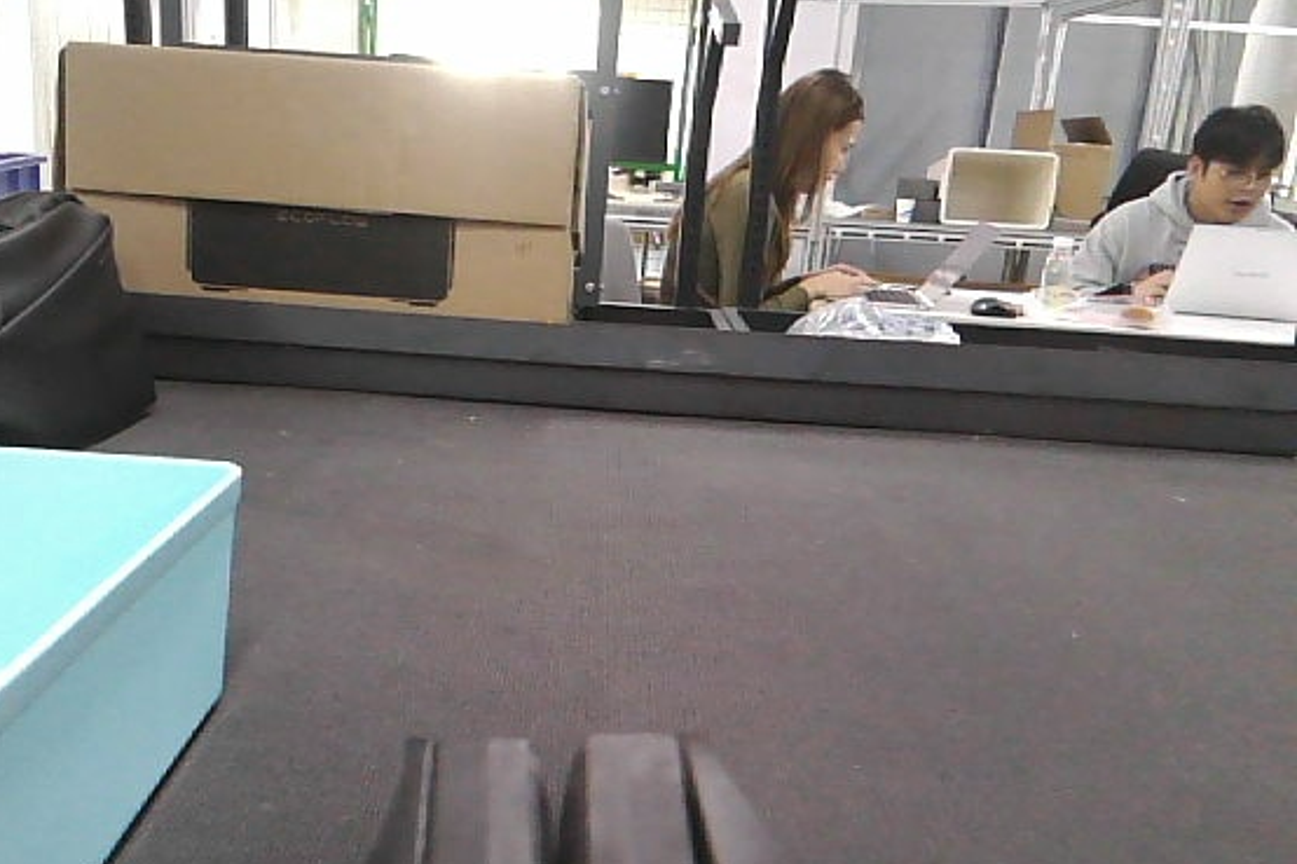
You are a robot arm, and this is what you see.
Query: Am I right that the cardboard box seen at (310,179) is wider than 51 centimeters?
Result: no
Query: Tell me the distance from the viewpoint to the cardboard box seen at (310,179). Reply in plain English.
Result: Estimated at 105 centimeters.
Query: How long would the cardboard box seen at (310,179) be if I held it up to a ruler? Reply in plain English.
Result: Roughly 47 centimeters at its longest.
